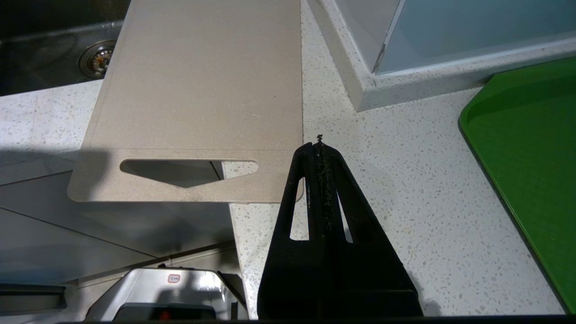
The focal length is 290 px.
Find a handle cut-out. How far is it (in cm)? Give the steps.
Location: (188, 169)
Endpoints: (128, 173), (246, 174)
Size in pixels = √((246 - 128)² + (174 - 173)²) = 118 px
Real size ≈ 13.3 cm
Distance from the camera = focal length · real size / size in pixels = 290 · 13.3 / 118 = 32.7 cm
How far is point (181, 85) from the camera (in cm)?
35.5
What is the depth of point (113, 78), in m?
0.361
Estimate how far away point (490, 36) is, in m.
0.313
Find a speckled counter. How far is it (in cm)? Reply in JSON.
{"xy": [404, 189], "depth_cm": 29.6}
